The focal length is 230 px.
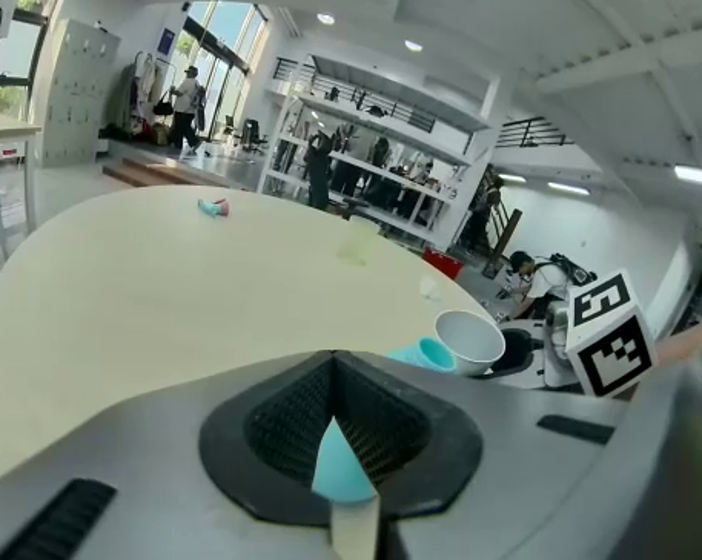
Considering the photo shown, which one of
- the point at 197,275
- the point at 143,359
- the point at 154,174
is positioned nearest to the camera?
the point at 143,359

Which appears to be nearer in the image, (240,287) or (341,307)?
(240,287)

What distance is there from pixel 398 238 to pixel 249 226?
6.970 feet

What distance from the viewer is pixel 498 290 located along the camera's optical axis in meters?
3.257

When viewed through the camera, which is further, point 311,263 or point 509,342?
point 311,263

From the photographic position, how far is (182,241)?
34.1 cm

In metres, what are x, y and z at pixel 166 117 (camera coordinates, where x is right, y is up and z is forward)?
(-3.690, 3.171, 3.082)

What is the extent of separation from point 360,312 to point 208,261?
26.4cm

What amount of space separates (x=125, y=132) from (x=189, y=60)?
2482 millimetres

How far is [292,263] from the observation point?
0.441 m

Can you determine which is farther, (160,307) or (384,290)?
(384,290)

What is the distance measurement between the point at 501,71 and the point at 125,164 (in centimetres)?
498.7

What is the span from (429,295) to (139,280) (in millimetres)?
564

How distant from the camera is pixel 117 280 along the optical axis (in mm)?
210

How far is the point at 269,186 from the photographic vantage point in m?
2.176

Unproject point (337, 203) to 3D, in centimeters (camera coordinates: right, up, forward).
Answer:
(-11.9, 69.3, 201.0)

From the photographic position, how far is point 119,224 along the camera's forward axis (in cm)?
28.3

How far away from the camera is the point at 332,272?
47.7 centimetres

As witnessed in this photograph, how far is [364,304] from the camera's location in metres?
0.420

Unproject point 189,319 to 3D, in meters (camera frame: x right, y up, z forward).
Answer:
(-0.182, -0.051, 0.231)

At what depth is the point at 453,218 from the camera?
254.8 centimetres

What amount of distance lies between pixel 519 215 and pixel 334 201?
15.302 ft

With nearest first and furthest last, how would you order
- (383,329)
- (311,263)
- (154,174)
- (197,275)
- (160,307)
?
(160,307) → (197,275) → (383,329) → (311,263) → (154,174)
